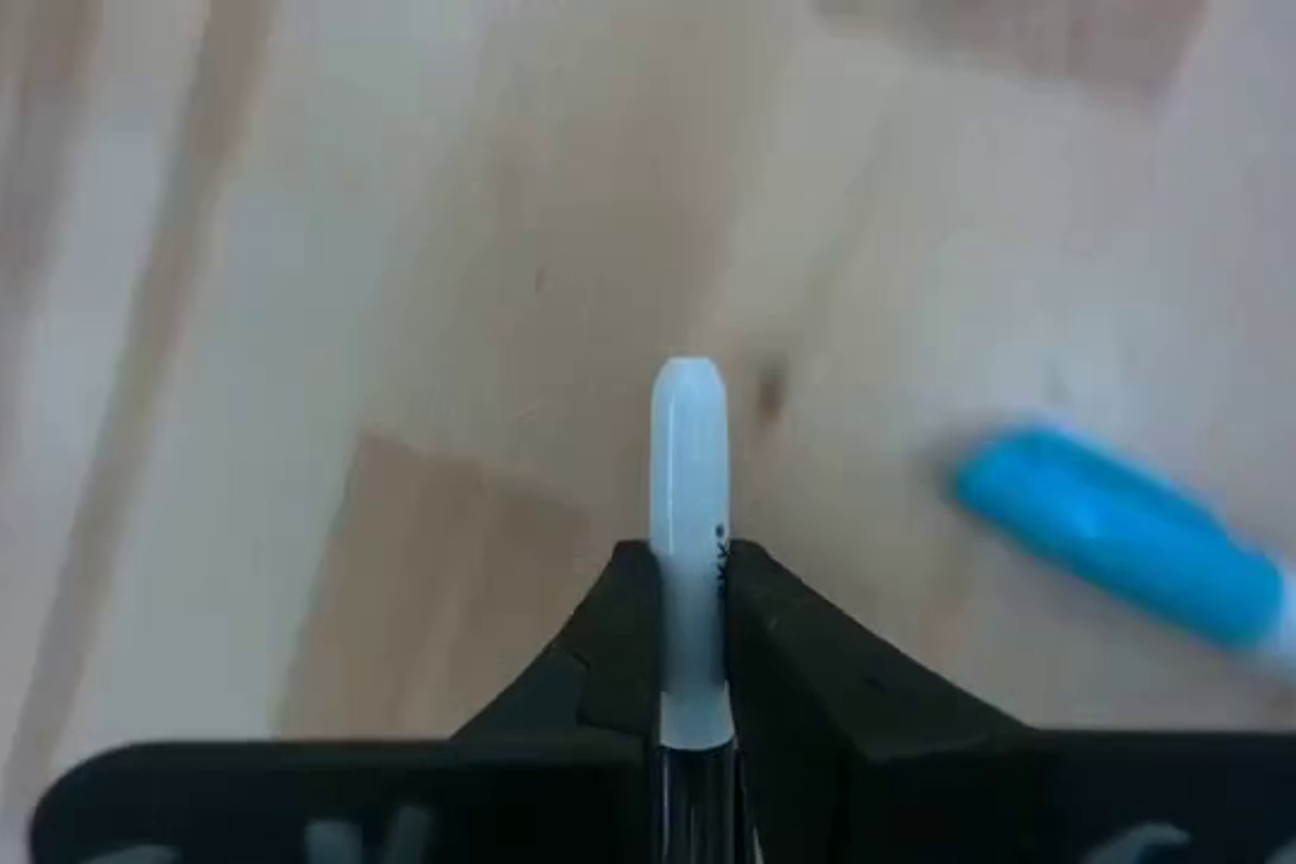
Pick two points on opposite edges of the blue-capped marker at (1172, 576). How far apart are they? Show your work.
True span ≈ 1.3 cm
Endpoints: (1154, 612), (1206, 512)
Span in the image = √((1206 - 1154)² + (612 - 512)²) = 113 px
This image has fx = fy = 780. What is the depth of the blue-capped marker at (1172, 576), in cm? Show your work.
Distance = focal length × true span / span in the image = 780 × 1.3 / 113 = 9.0 cm
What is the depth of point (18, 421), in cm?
11.5
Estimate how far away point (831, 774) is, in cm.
6.1
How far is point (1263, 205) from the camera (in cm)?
8.9
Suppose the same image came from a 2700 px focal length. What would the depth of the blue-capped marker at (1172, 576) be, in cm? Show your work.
Distance = focal length × true span / span in the image = 2700 × 1.3 / 113 = 31.1 cm
